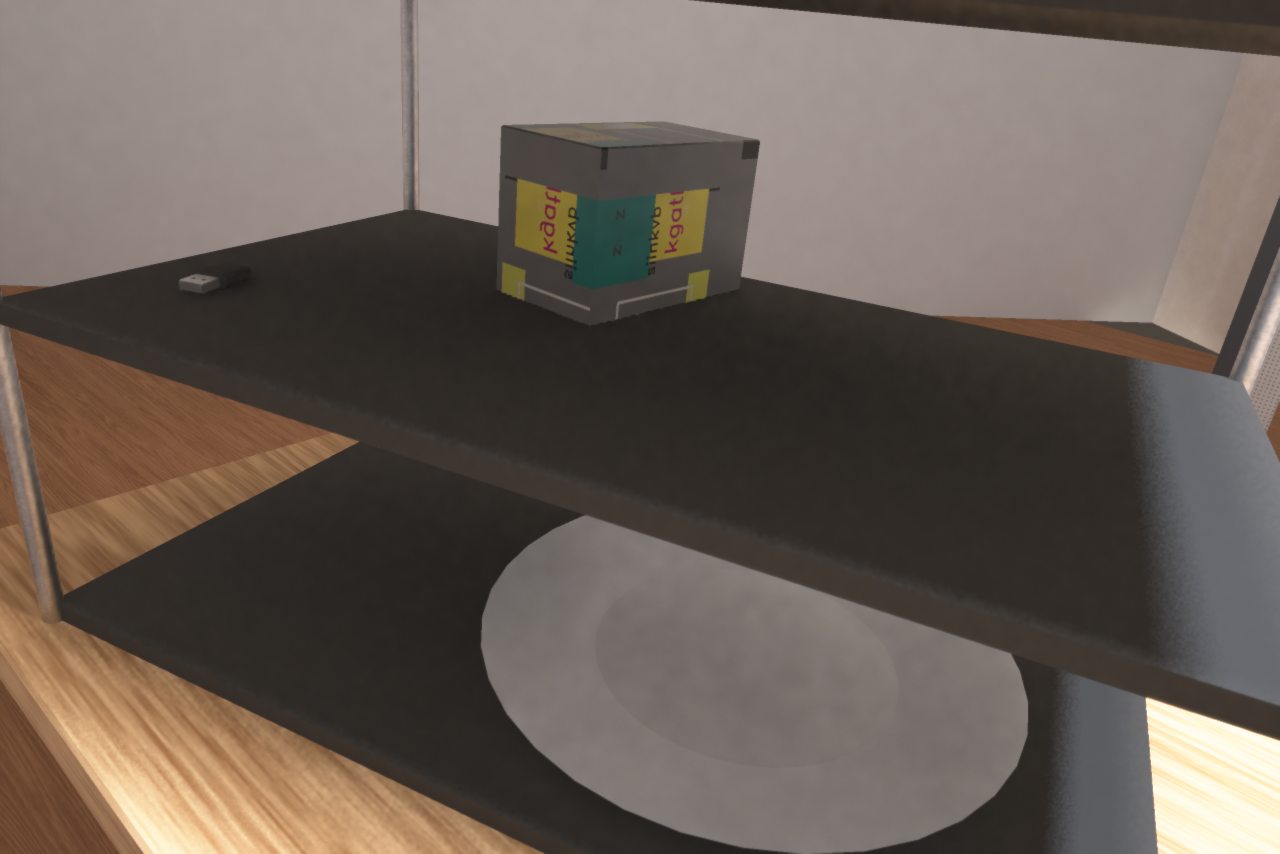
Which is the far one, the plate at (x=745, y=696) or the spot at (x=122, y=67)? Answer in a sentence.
The spot at (x=122, y=67) is more distant.
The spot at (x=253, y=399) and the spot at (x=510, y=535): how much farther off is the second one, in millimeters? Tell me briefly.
About 203 mm.
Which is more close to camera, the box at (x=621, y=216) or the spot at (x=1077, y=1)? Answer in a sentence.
The closer one is the spot at (x=1077, y=1).
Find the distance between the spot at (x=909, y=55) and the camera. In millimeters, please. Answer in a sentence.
The camera is 3926 mm from the spot at (x=909, y=55).
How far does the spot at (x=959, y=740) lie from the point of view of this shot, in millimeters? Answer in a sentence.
It's roughly 389 mm from the lens.
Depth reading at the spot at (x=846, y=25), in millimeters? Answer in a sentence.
I'd estimate 3822 mm.
